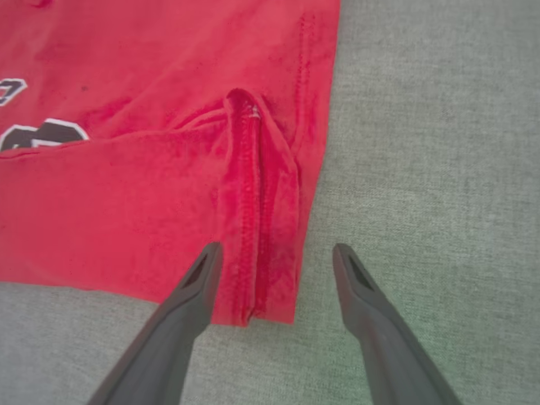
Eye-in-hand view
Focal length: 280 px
1. The surface at [488, 361] vs the surface at [12, 274], which is nearer the lens?
The surface at [488, 361] is nearer the lens.
2. The surface at [112, 37] vs the surface at [133, 258], which is nearer the lens?
The surface at [133, 258] is nearer the lens.
3. Range to the surface at [331, 30]?
Looks like 14.3cm.
4. Estimate depth: the surface at [131, 161].
Roughly 14.4cm from the viewpoint.
5. How far does the surface at [158, 229] lie from the point of view of this shot?
About 13.5cm.
